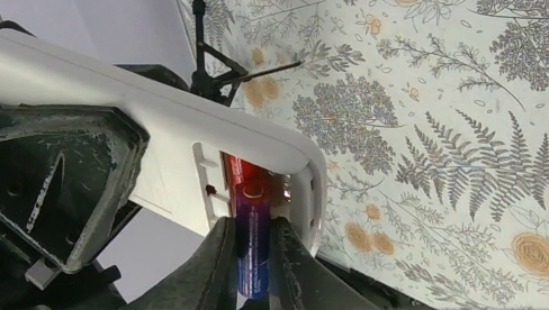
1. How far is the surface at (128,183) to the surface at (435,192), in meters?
Just about 0.341 m.
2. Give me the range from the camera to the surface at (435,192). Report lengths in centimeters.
It's 44.0 cm away.
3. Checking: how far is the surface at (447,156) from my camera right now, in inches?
16.3 in or so.
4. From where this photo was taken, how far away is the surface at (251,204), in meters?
That's 0.131 m.
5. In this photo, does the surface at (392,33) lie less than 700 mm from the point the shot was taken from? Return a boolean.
true
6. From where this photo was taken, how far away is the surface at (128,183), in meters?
It's 0.160 m away.
